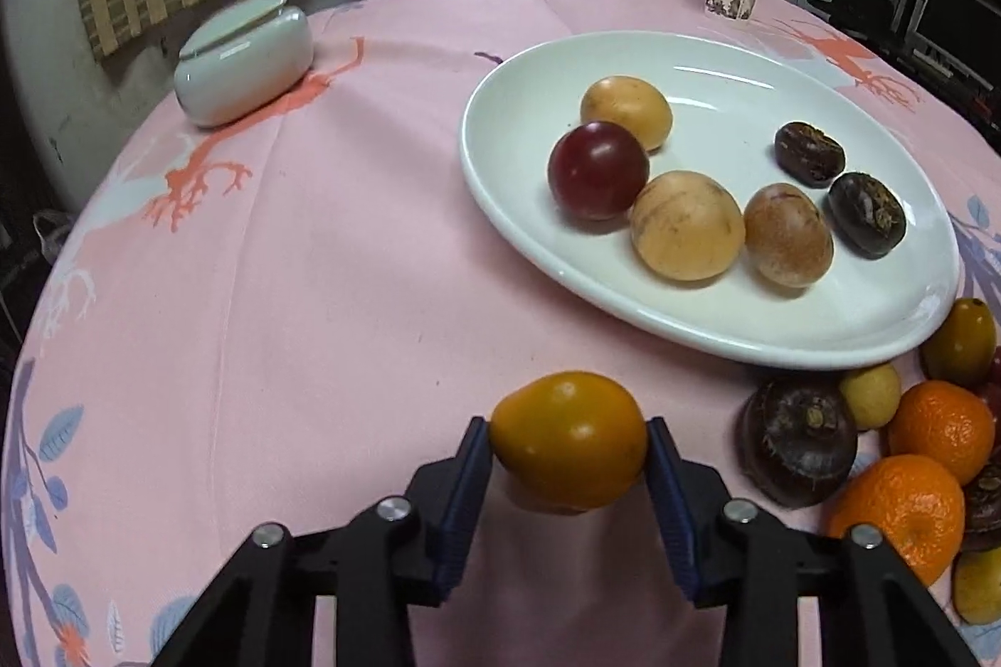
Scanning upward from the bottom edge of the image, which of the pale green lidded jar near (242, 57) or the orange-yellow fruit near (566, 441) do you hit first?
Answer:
the orange-yellow fruit
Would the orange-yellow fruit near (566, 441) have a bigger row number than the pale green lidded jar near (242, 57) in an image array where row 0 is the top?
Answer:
yes
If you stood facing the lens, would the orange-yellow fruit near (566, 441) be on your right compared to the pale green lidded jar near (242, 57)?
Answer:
no
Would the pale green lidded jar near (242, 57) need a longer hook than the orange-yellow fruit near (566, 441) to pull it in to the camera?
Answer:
yes
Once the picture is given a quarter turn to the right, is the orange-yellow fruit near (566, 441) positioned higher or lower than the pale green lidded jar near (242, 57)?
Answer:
lower
